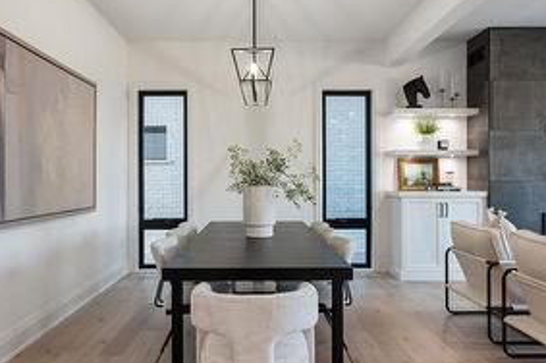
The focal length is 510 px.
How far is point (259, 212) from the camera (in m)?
3.680
